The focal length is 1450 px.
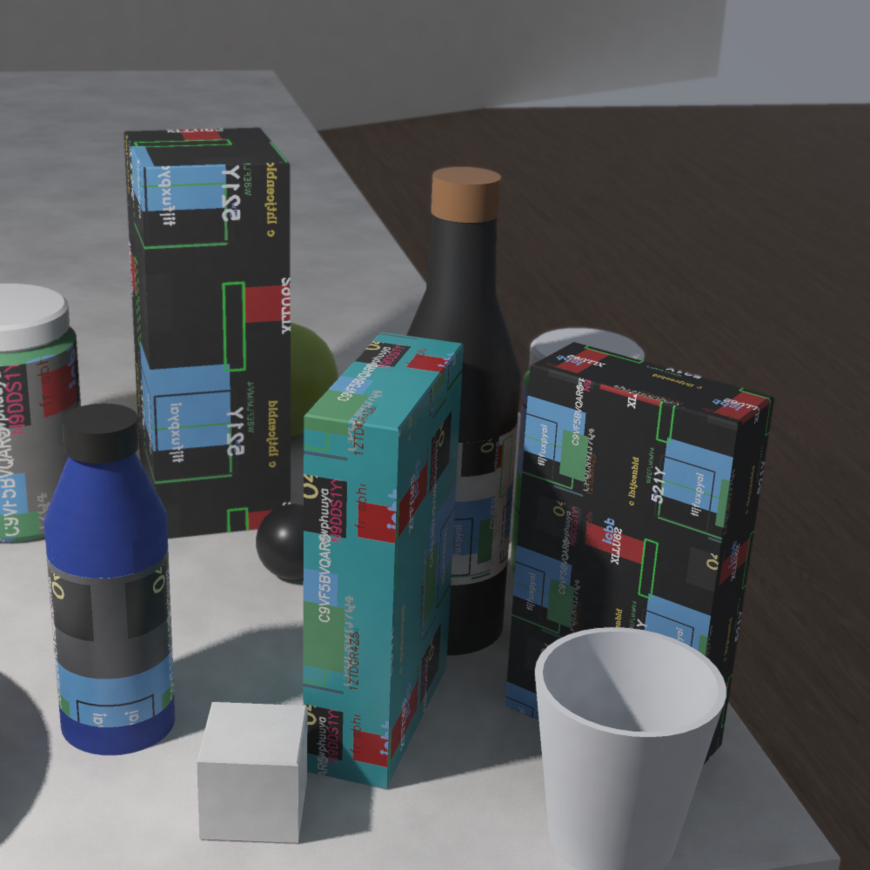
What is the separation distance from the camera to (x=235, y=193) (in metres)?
0.73

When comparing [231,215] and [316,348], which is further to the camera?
[316,348]

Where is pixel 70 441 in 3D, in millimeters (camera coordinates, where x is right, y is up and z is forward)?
(-145, -3, 578)

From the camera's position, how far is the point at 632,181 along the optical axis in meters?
4.48

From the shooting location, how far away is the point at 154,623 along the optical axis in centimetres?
61.1

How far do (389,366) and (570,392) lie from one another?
75 mm

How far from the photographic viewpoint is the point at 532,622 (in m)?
0.64

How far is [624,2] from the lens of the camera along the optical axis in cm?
562.6

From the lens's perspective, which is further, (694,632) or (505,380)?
(505,380)

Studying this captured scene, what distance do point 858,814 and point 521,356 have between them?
1516 mm

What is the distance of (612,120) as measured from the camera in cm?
525.8

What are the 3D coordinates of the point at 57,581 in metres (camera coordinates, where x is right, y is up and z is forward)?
(-0.156, -0.060, 0.597)

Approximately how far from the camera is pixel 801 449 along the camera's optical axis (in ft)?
8.96

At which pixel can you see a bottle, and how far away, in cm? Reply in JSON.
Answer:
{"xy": [109, 588], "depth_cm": 59.1}

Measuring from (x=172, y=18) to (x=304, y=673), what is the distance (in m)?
4.14

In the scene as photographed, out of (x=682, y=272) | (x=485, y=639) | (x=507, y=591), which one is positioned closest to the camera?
(x=485, y=639)

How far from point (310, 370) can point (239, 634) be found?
0.22 meters

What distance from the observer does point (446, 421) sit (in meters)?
0.62
